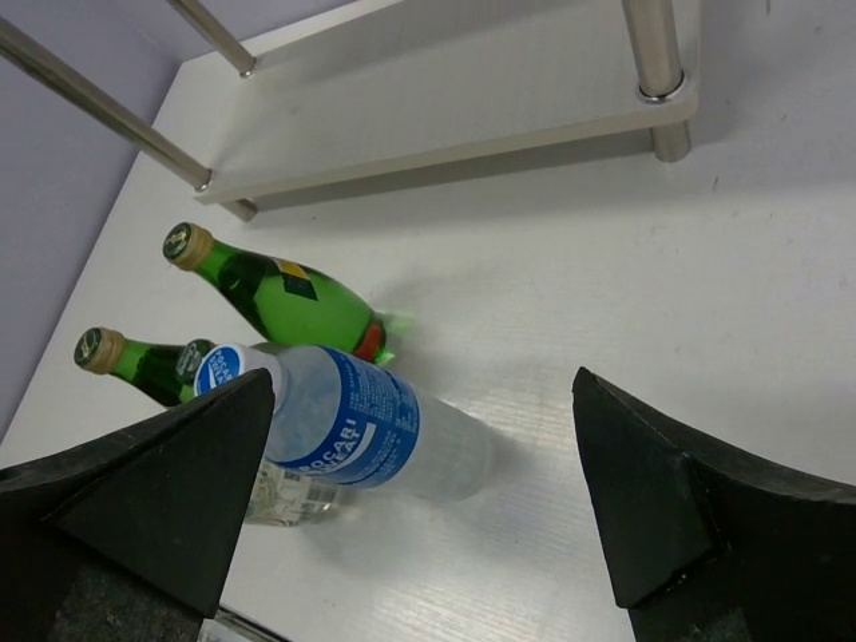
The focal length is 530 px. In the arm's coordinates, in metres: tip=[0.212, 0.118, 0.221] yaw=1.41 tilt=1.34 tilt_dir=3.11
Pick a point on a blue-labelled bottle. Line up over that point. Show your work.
Blue-labelled bottle: at (352, 424)
Going straight down, the gripper lands at: (607, 477)
Gap right in the image ≈ -0.077 m
Gap up in the image ≈ 0.011 m
Image right, in the arm's axes = (cos(yaw), sin(yaw)) = (cos(1.41), sin(1.41)) = (0.160, 0.987)
Image up, in the arm's axes = (-sin(yaw), cos(yaw)) = (-0.987, 0.160)
Move = gap right × image right + gap up × image up = -0.077 × (0.160, 0.987) + 0.011 × (-0.987, 0.160) = (-0.023, -0.074) m
Target = tip + move = (0.212, 0.118) + (-0.023, -0.074) = (0.189, 0.044) m
Length of the move = √((-0.023)² + (-0.074)²) = 0.077 m
Lined up before the move (within 0.02 m)? 0.077 ≥ 0.02, so no
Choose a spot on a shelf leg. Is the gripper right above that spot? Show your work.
Shelf leg: at (649, 19)
Going straight down, the gripper lands at: (607, 477)
Gap right in the image ≈ 0.080 m
Gap up in the image ≈ 0.223 m
Image right, in the arm's axes = (cos(yaw), sin(yaw)) = (cos(1.41), sin(1.41)) = (0.160, 0.987)
Image up, in the arm's axes = (-sin(yaw), cos(yaw)) = (-0.987, 0.160)
Move = gap right × image right + gap up × image up = 0.080 × (0.160, 0.987) + 0.223 × (-0.987, 0.160) = (-0.207, 0.115) m
Target = tip + move = (0.212, 0.118) + (-0.207, 0.115) = (0.005, 0.233) m
Length of the move = √((-0.207)² + 0.115²) = 0.237 m
Lined up (within 0.02 m)? 0.237 ≥ 0.02, so no
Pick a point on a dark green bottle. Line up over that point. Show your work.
Dark green bottle: at (296, 306)
Going straight down, the gripper lands at: (607, 477)
Gap right in the image ≈ -0.169 m
Gap up in the image ≈ 0.111 m
Image right, in the arm's axes = (cos(yaw), sin(yaw)) = (cos(1.41), sin(1.41)) = (0.160, 0.987)
Image up, in the arm's axes = (-sin(yaw), cos(yaw)) = (-0.987, 0.160)
Move = gap right × image right + gap up × image up = -0.169 × (0.160, 0.987) + 0.111 × (-0.987, 0.160) = (-0.137, -0.149) m
Target = tip + move = (0.212, 0.118) + (-0.137, -0.149) = (0.075, -0.031) m
Length of the move = √((-0.137)² + (-0.149)²) = 0.202 m
Lined up before the move (within 0.02 m)? 0.202 ≥ 0.02, so no
